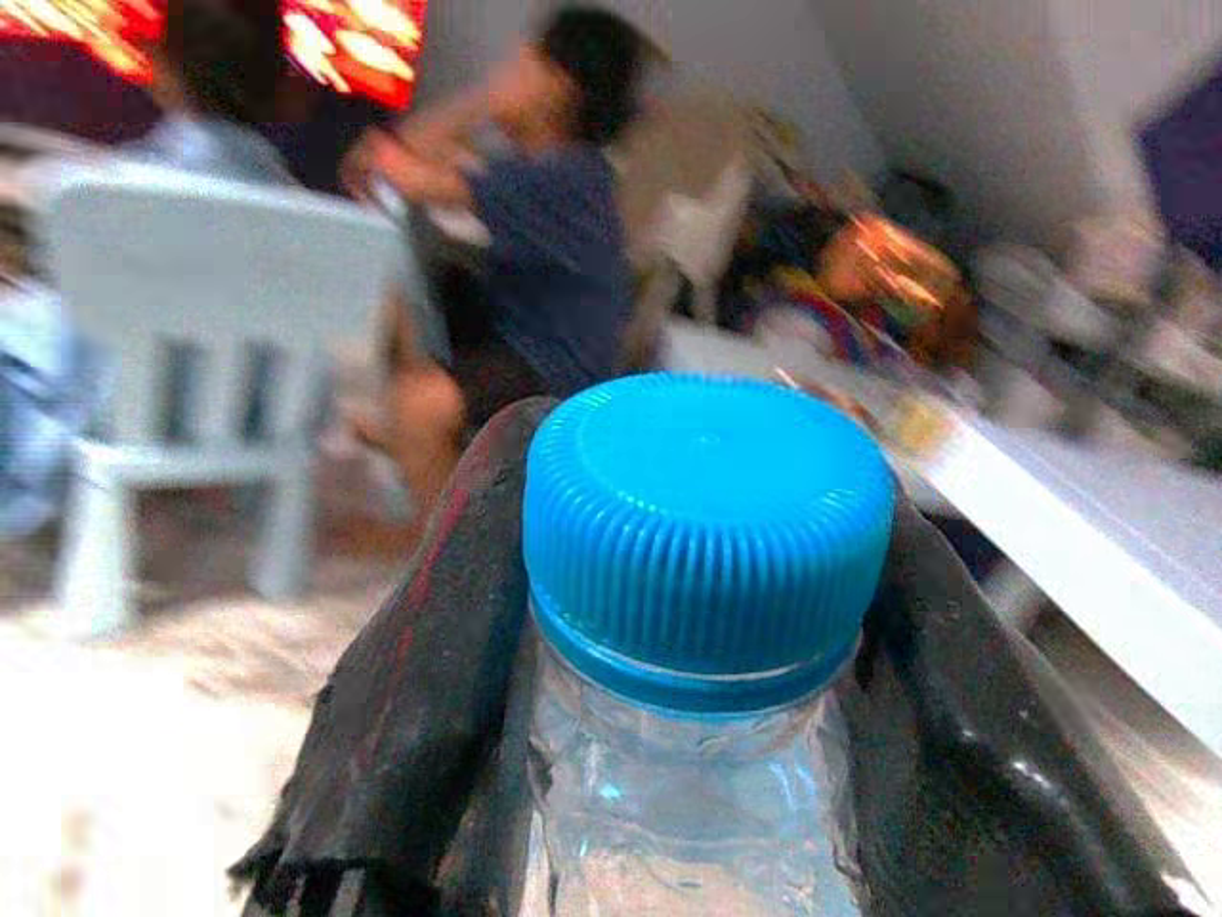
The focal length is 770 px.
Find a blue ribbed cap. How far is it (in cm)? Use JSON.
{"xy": [711, 514], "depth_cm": 5.8}
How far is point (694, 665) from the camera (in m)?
0.059
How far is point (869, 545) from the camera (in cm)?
6.1
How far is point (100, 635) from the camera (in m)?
1.009
